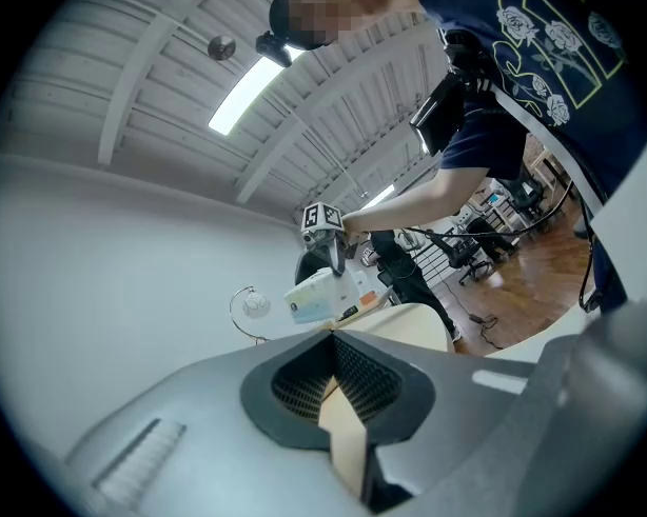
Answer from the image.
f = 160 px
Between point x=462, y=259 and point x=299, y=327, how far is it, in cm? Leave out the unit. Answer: 197.3
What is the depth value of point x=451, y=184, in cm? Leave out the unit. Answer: 24.0
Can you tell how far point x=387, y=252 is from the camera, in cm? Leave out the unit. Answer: 127.0
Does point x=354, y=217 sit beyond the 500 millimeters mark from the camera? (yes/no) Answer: No
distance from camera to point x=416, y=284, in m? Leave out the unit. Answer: 1.182
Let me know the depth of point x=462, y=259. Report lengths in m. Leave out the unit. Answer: 1.434
